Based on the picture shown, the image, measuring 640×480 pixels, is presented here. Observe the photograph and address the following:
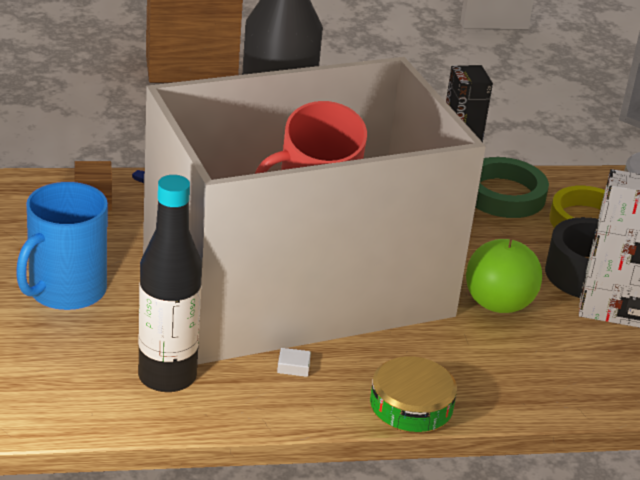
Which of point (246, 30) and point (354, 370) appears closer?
point (354, 370)

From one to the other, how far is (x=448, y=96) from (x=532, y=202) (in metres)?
0.175

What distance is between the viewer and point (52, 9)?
12.106 feet

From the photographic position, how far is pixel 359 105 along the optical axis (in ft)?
5.382

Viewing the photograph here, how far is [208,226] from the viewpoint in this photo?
55.48 inches

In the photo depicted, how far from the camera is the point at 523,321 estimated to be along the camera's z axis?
161.4cm

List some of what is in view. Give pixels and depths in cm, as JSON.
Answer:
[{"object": "bottle", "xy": [170, 294], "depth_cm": 139.5}]

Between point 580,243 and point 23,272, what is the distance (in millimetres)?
652

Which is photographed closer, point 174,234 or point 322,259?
point 174,234

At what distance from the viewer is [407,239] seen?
4.980 ft

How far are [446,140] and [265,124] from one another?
204mm

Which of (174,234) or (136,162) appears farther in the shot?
(136,162)

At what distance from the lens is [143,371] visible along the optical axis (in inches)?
57.60

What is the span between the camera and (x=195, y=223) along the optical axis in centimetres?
143.4

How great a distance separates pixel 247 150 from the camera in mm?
1616

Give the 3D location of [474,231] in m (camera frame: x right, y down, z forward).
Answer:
(0.186, -0.010, 1.754)

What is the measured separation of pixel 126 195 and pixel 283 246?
35.9cm

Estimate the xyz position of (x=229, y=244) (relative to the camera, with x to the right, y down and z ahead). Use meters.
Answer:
(-0.089, 0.004, 1.432)
